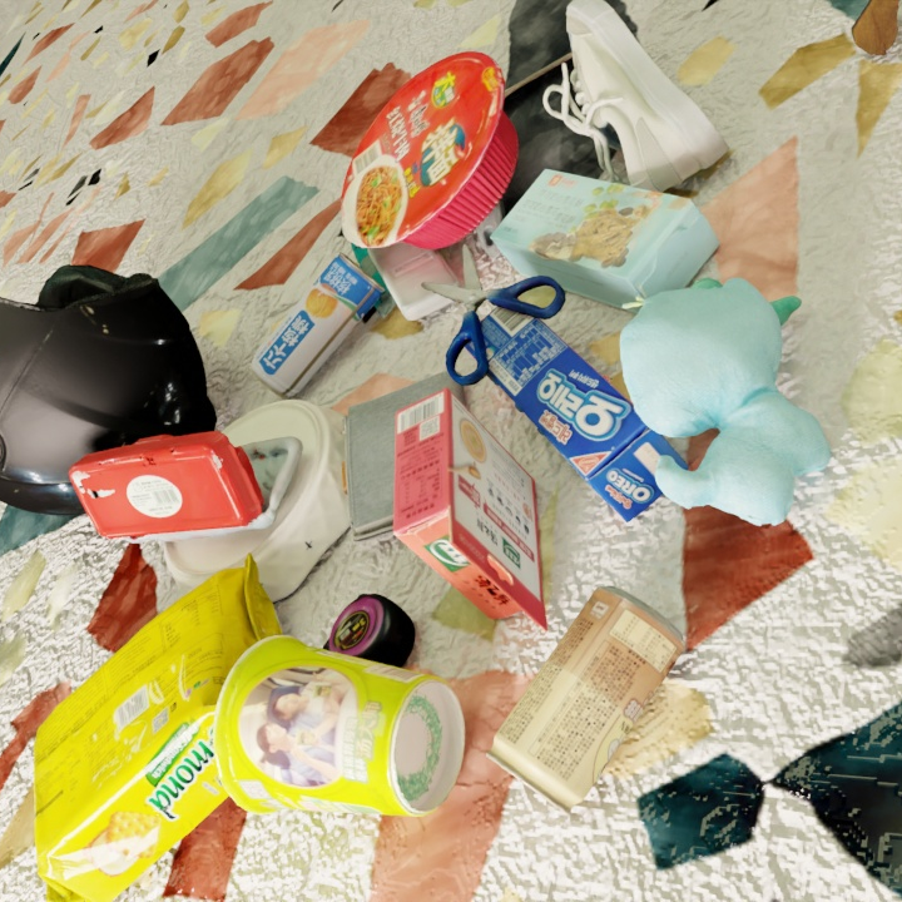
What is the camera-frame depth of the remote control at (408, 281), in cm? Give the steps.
Edges: (400, 243), (434, 313)
True size parallel to the image plane ≈ 7.0 cm
Apparent size = √((434 − 400)² + (313 − 243)²) = 78 px
Focal length ≈ 1150 px
Depth = focal length × true size ÷ apparent size = 1150 × 7.0 ÷ 78 = 103.2 cm
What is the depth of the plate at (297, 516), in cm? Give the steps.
Edges: (275, 401), (276, 602)
True size parallel to the image plane ≈ 16.6 cm
Apparent size = √((276 − 275)² + (602 − 401)²) = 201 px
Depth = focal length × true size ÷ apparent size = 1150 × 16.6 ÷ 201 = 95.0 cm
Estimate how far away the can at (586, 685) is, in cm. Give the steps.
Edges: (649, 606), (527, 785)
True size parallel to the image plane ≈ 11.9 cm
Apparent size = √((649 − 527)² + (785 − 606)²) = 217 px
Depth = focal length × true size ÷ apparent size = 1150 × 11.9 ÷ 217 = 63.1 cm
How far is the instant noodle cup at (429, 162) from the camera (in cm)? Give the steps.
Edges: (440, 59), (440, 249)
True size parallel to the image plane ≈ 16.5 cm
Apparent size = 249 − 59 = 190 px
Depth = focal length × true size ÷ apparent size = 1150 × 16.5 ÷ 190 = 99.9 cm
